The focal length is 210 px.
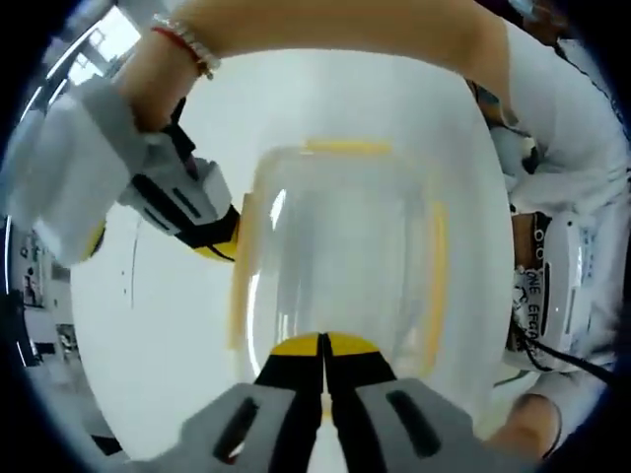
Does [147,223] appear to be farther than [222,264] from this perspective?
Yes

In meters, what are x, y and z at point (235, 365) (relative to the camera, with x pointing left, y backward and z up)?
(0.101, -0.196, -0.154)

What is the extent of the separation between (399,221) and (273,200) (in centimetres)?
13.8

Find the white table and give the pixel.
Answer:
(148, 345)

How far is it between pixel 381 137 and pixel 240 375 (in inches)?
13.13

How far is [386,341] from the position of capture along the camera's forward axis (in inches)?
7.18

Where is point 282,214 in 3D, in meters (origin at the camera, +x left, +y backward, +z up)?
(0.041, -0.221, 0.023)

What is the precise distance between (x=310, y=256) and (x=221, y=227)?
0.102 meters

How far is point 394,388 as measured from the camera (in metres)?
0.054

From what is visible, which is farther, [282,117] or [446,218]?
[282,117]

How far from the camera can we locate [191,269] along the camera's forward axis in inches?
8.85

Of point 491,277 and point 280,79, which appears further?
point 280,79

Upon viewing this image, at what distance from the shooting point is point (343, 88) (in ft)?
0.807

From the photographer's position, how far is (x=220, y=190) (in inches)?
4.46

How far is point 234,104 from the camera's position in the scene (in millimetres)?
270

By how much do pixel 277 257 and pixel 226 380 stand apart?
176mm

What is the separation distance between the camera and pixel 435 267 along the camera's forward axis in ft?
0.621

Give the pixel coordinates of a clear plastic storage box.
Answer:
(340, 246)

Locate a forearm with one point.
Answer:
(345, 30)

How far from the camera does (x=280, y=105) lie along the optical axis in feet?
0.830
